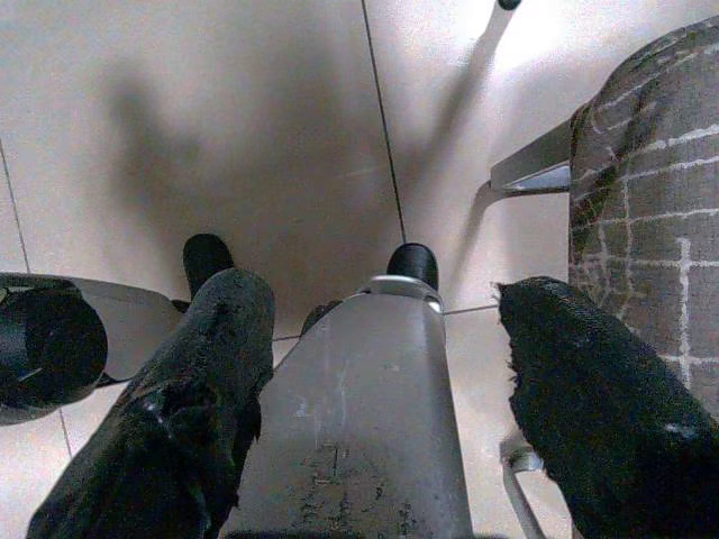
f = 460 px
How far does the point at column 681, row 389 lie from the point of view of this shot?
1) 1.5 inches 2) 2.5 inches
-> 2
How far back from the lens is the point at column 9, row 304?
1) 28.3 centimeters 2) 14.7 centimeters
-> 1
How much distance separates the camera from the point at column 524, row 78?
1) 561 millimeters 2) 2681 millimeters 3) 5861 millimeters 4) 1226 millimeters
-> 1
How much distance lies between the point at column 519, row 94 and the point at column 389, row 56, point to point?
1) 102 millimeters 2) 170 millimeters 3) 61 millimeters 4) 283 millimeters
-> 2
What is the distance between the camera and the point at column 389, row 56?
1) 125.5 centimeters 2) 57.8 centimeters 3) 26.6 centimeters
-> 2
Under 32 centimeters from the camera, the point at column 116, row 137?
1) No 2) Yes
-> 1
